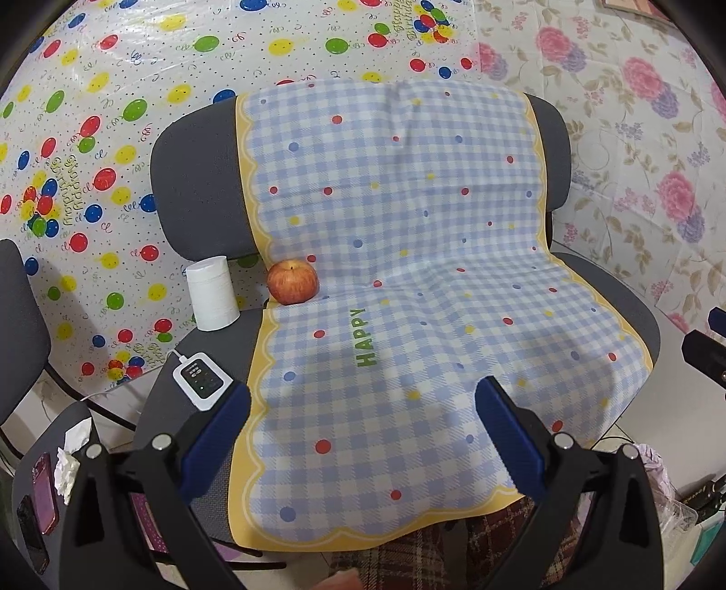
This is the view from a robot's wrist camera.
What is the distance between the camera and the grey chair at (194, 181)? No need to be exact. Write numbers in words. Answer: Thirty-six centimetres
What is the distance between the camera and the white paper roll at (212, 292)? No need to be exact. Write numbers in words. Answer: Thirty-eight centimetres
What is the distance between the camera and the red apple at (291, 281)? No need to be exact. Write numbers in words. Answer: Forty-two centimetres
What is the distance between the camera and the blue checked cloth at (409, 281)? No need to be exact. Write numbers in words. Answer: Forty-eight centimetres
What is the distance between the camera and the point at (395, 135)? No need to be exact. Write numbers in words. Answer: Thirty-eight centimetres
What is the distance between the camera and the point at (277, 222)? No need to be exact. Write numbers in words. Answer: Forty-one centimetres
